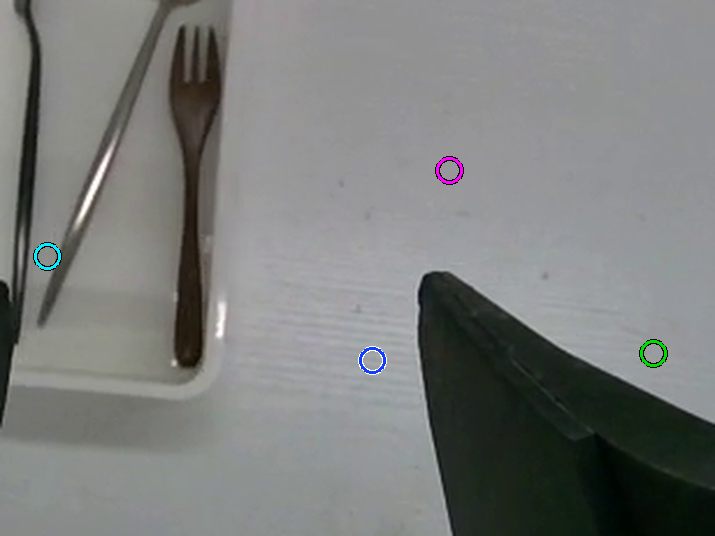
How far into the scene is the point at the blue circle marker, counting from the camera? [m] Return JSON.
{"value_m": 0.414}

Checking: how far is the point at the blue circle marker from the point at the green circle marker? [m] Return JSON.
{"value_m": 0.125}

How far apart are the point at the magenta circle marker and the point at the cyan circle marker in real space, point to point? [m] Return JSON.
{"value_m": 0.190}

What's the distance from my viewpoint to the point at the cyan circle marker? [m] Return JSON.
{"value_m": 0.403}

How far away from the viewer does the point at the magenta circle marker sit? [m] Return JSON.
{"value_m": 0.438}

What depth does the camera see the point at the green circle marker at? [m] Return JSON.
{"value_m": 0.430}

